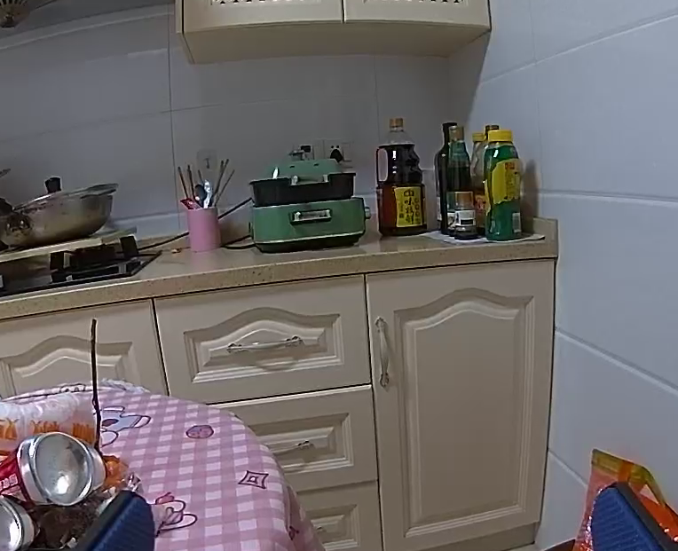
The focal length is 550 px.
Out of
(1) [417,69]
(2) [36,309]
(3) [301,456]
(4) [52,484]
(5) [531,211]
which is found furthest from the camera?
(1) [417,69]

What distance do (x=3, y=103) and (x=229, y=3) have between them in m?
0.782

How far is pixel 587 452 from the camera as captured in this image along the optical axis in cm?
101.4

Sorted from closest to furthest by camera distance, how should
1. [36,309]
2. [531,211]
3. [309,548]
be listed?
[309,548] → [36,309] → [531,211]

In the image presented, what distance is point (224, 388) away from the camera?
104.3 centimetres

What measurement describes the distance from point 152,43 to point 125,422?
4.189ft

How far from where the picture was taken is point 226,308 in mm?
1023

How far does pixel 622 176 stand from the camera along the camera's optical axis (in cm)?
86.2

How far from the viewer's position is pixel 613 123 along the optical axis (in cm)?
86.3

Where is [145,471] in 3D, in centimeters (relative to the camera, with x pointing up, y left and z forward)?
(-16.5, 16.9, 43.1)

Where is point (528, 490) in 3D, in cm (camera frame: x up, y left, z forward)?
(-51.6, -45.9, 120.2)

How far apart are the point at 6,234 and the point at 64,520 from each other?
3.358 ft

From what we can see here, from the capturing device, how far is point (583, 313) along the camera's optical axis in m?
1.023

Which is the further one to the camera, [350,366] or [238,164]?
[238,164]

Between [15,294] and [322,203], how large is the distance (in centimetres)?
67.1

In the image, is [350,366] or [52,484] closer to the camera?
[52,484]

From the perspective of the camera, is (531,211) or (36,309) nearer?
(36,309)

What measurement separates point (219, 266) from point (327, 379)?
308mm

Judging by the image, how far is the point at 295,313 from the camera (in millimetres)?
1045

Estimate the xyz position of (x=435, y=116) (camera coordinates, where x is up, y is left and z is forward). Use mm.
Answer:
(488, -286, 1606)

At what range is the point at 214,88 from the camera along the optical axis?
1.496 meters

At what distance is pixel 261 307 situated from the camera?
1.033 meters

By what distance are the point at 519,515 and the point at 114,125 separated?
1.522 metres
